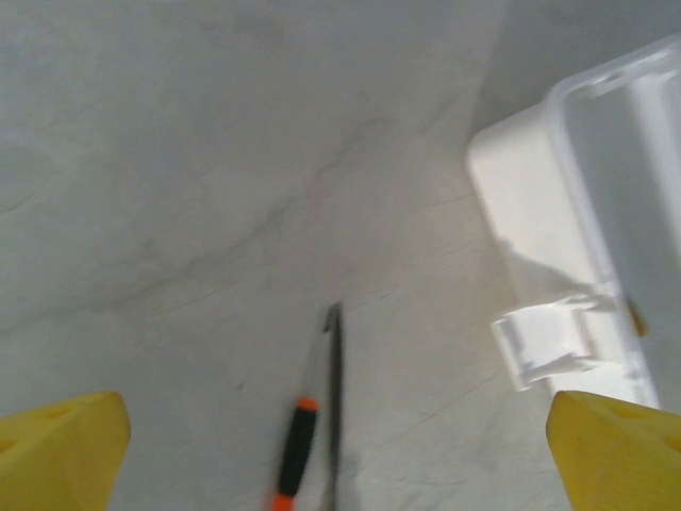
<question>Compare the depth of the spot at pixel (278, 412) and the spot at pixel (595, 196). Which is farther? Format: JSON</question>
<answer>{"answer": "spot at pixel (595, 196)"}</answer>
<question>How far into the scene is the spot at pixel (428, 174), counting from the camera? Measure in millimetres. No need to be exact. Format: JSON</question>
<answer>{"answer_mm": 259}</answer>
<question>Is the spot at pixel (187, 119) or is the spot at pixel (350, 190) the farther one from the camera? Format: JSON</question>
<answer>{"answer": "spot at pixel (350, 190)"}</answer>
